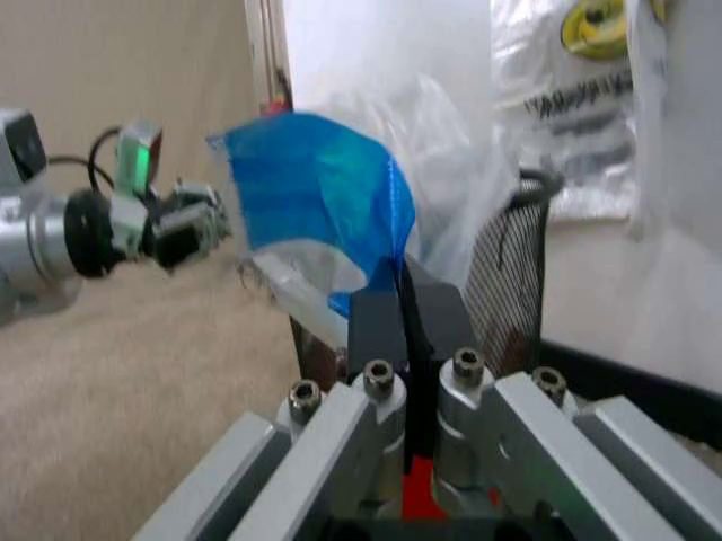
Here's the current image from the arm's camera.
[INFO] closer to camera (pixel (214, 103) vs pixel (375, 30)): pixel (375, 30)
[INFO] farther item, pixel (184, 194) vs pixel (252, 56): pixel (252, 56)
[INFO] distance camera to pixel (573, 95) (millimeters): 451
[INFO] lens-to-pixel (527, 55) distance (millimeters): 484
